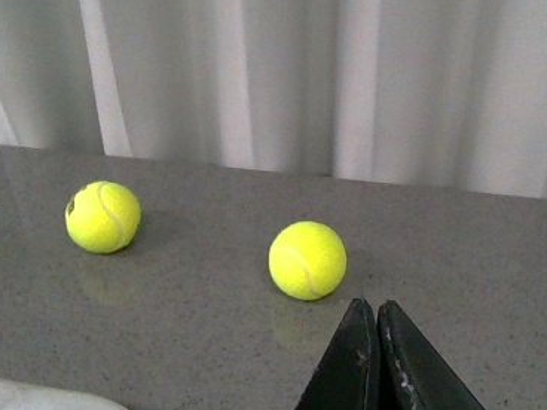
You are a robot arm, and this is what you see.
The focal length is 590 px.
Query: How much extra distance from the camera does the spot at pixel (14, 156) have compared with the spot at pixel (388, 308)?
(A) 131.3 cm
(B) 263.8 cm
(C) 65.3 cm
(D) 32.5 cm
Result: (C) 65.3 cm
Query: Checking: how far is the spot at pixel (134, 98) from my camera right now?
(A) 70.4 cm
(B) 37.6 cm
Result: (A) 70.4 cm
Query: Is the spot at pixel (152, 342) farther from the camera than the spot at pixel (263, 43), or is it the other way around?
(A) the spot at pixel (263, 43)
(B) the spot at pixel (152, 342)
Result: (A) the spot at pixel (263, 43)
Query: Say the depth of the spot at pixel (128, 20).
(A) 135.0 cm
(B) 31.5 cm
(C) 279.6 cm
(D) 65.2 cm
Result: (D) 65.2 cm
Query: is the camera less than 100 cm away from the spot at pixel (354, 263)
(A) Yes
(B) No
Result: (A) Yes
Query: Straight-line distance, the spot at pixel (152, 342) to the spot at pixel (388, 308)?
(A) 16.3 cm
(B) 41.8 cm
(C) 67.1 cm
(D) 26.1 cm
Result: (B) 41.8 cm
